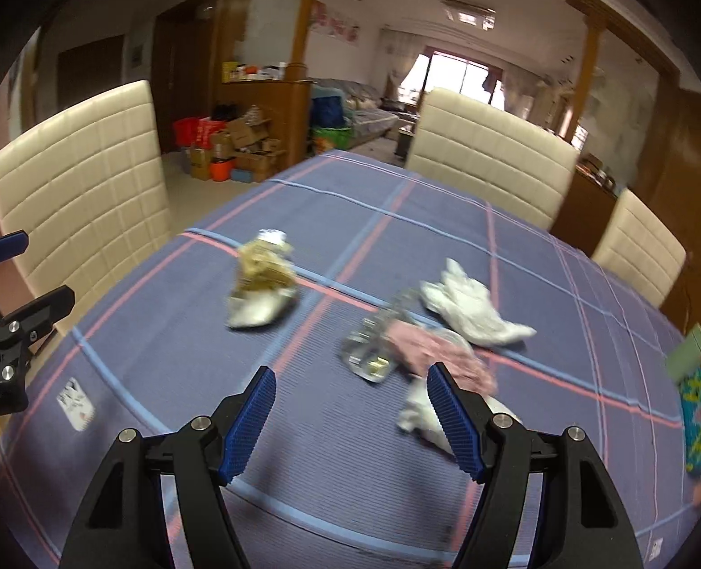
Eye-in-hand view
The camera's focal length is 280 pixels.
Which sits closer to the camera, the blue plaid tablecloth located at (x=352, y=217) or the small white wad located at (x=419, y=413), in this frame? Use a full sentence.
Out of the blue plaid tablecloth located at (x=352, y=217) and the small white wad located at (x=419, y=413), closest to the camera is the small white wad.

Which sits closer to the camera, the white tissue located at (x=472, y=302) or the pink wrapper located at (x=432, y=346), in this frame? Use a full sentence.
Out of the white tissue located at (x=472, y=302) and the pink wrapper located at (x=432, y=346), closest to the camera is the pink wrapper.

Which sits closer to the camera, pixel (x=325, y=124) or pixel (x=190, y=432), in this frame? Use a full sentence.
Out of pixel (x=325, y=124) and pixel (x=190, y=432), closest to the camera is pixel (x=190, y=432).

Which sits closer to the camera, pixel (x=240, y=138) or pixel (x=487, y=280), in this frame? Use a full sentence.
Out of pixel (x=240, y=138) and pixel (x=487, y=280), closest to the camera is pixel (x=487, y=280).

Which sits closer to the camera, pixel (x=422, y=520) or pixel (x=544, y=124), in this frame? Use a full sentence.
Out of pixel (x=422, y=520) and pixel (x=544, y=124), closest to the camera is pixel (x=422, y=520).

From this vantage point, how far off is pixel (x=178, y=177)? Use a full sentence.
The estimated depth of pixel (x=178, y=177) from the camera is 2076 mm.

How far is the blue plaid tablecloth located at (x=352, y=217) to the white tissue located at (x=472, y=302)? Use a full sentence.
Going straight from the blue plaid tablecloth located at (x=352, y=217) to the white tissue located at (x=472, y=302) covers 180 mm.

